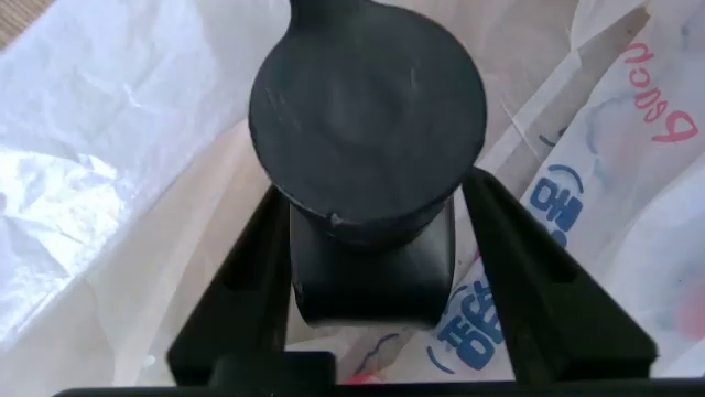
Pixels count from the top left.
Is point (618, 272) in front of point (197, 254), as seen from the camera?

Yes.

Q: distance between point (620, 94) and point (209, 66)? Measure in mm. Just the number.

218

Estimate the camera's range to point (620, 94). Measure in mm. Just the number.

181

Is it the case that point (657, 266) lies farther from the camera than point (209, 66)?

No.

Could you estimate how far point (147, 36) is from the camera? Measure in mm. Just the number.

205

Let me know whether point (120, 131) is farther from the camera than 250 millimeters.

No.

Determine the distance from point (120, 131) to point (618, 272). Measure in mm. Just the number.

241

